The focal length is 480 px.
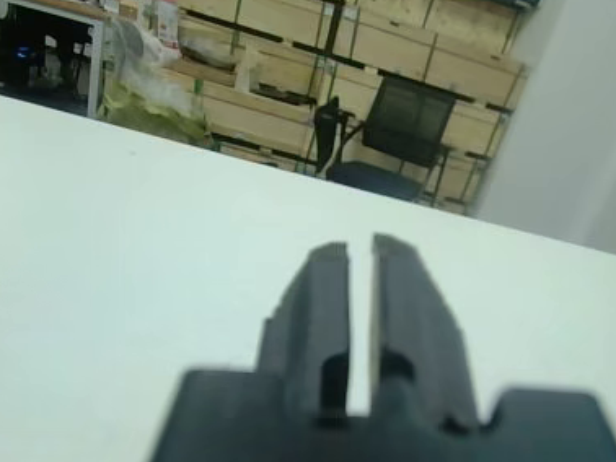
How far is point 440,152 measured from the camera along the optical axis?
303.8cm

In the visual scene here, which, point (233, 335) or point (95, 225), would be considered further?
point (95, 225)

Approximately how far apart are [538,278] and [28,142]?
0.575m

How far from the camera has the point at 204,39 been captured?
124.03 inches

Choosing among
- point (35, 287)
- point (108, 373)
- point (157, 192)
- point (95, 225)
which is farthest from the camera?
point (157, 192)

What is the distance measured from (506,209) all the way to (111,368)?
3078mm

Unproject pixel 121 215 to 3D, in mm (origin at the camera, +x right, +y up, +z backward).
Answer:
(-155, 11, -427)

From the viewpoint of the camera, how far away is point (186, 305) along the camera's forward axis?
12.51 inches

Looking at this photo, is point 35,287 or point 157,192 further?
point 157,192

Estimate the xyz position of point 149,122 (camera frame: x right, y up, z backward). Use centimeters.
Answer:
(-76.8, 52.0, -254.0)

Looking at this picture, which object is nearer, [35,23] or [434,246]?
[434,246]

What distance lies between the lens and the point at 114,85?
8.294ft

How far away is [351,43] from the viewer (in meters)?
3.071

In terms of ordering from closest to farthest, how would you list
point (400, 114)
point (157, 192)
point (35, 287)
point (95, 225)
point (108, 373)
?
point (108, 373)
point (35, 287)
point (95, 225)
point (157, 192)
point (400, 114)

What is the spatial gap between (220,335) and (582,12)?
3.052 metres

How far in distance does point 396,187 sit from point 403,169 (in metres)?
0.496

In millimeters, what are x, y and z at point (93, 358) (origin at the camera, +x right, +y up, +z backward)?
(-109, -66, -252)

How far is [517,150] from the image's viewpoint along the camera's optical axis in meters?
2.886

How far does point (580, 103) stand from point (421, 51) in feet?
3.268

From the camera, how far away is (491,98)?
3081 millimetres

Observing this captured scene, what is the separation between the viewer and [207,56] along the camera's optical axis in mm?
3118

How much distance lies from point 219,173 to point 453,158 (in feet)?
9.396

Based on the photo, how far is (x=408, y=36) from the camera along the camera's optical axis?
9.960ft
